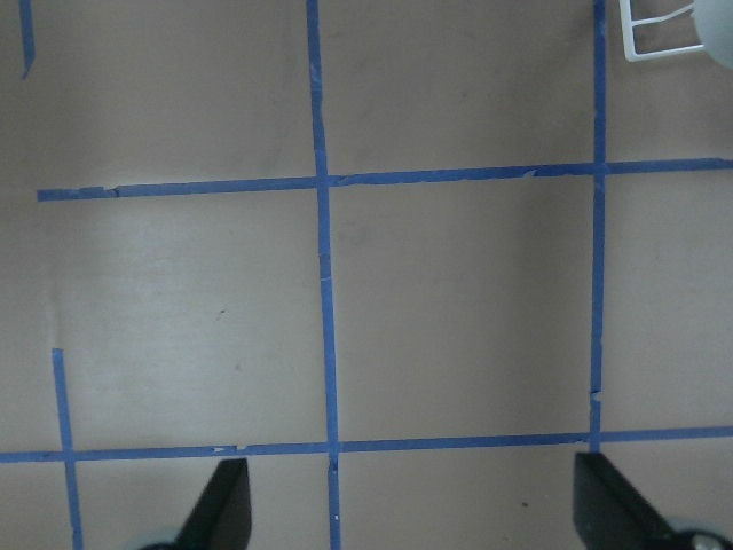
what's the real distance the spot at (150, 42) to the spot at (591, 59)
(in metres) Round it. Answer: 0.37 metres.
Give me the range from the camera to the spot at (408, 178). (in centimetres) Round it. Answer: 46 centimetres.
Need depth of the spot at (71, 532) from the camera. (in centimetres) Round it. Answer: 51 centimetres.
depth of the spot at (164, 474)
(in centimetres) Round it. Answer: 50 centimetres.
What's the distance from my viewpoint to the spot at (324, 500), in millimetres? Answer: 498 millimetres.
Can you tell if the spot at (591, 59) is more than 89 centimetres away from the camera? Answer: No.
